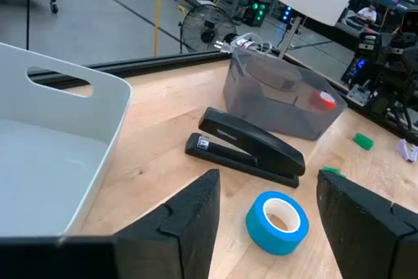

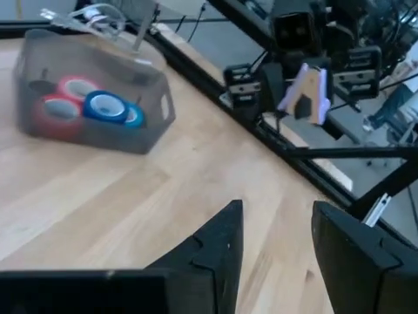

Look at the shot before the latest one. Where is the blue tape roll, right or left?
Right
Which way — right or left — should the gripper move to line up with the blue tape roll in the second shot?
Left
